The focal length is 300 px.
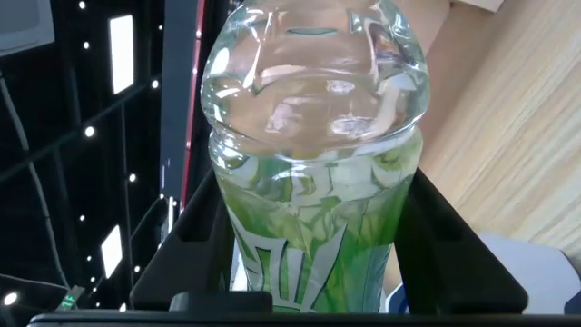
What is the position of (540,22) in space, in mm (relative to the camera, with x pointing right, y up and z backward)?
(220, 124, -256)

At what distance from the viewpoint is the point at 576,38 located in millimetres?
221

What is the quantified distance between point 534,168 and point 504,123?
58 millimetres

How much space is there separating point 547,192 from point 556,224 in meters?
0.024

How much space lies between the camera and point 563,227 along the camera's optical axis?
0.638 ft

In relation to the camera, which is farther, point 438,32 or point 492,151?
point 438,32

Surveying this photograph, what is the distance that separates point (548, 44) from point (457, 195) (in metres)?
0.153

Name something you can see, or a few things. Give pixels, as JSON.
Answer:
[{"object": "bottle", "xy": [312, 136]}, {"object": "scanner", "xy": [543, 274]}]

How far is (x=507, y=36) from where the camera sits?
0.948 feet

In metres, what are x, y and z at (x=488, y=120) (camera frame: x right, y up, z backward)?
(0.196, 0.043, -0.288)

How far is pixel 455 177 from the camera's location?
31.7 centimetres

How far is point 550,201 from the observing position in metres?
0.206

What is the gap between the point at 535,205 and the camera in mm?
217

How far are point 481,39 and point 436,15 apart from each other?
0.101 m

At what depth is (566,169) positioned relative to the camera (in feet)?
0.666

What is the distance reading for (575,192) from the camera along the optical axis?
0.633 ft

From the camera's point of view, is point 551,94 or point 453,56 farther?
point 453,56
